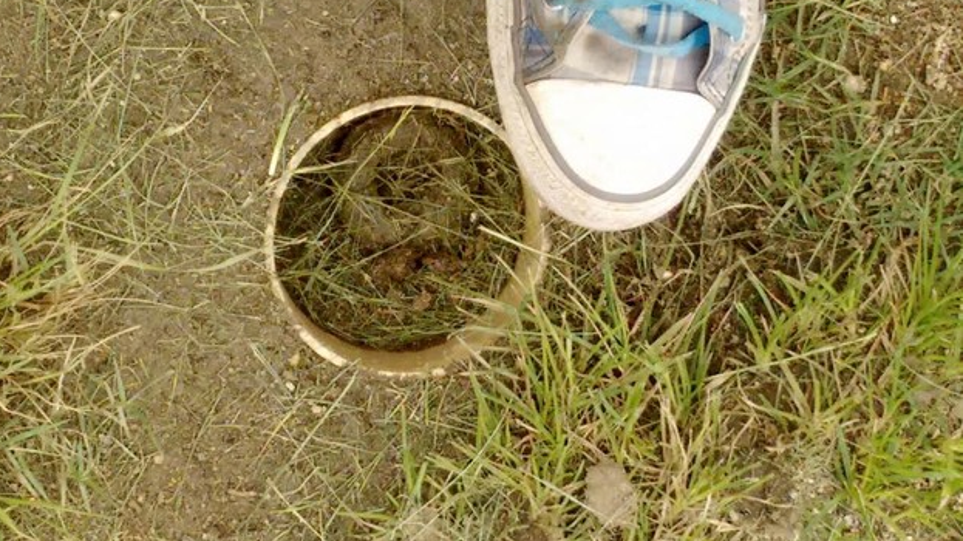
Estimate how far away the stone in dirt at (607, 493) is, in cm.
73.4
